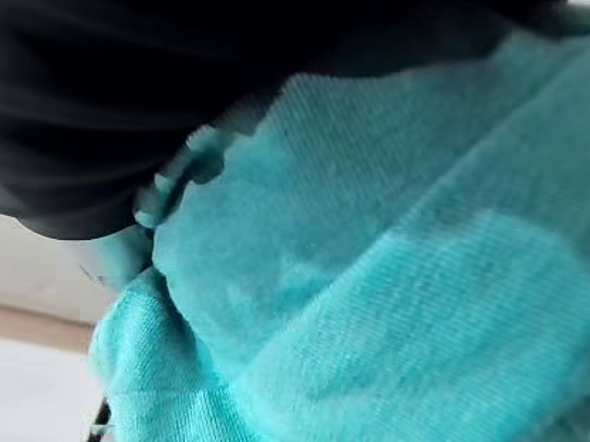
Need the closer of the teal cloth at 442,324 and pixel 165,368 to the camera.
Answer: the teal cloth at 442,324
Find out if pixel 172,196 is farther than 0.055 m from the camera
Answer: yes
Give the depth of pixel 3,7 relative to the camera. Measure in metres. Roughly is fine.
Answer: approximately 0.05 m
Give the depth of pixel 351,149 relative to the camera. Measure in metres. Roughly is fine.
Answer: approximately 0.06 m
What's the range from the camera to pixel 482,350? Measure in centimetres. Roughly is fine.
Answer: approximately 6 cm
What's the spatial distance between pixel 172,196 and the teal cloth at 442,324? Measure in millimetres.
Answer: approximately 50 mm
